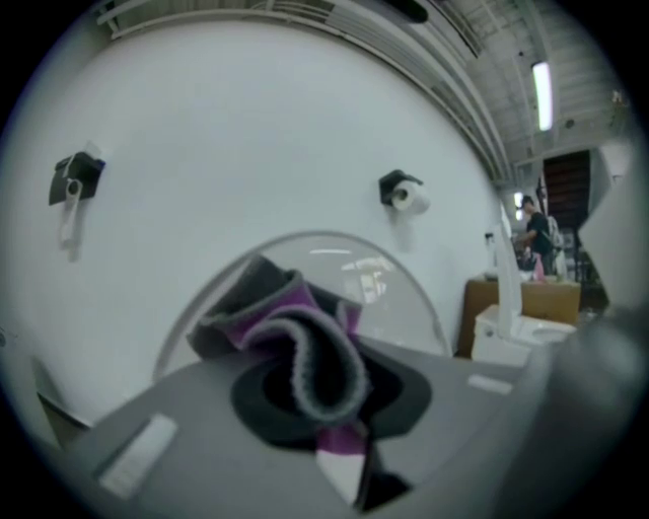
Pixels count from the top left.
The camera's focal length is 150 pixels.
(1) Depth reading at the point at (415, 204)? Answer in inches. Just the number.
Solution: 17.3
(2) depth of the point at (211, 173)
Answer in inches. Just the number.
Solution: 11.7
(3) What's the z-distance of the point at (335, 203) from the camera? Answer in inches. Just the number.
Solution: 17.1
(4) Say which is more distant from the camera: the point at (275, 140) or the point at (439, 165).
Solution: point at (439, 165)
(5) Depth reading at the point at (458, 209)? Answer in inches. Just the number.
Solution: 33.4
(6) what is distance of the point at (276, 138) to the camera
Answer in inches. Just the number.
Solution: 14.3
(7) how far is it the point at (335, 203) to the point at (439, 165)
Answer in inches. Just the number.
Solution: 36.5
